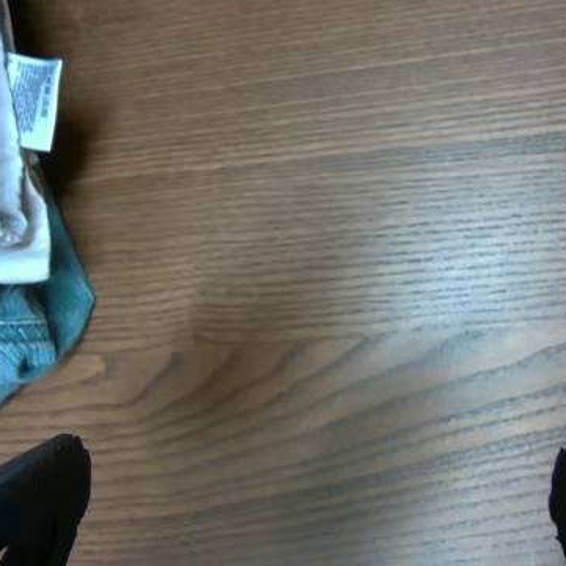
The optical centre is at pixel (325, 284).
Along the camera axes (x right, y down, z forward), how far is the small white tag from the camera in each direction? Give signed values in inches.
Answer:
[-4.6, -3.3, 8.0]
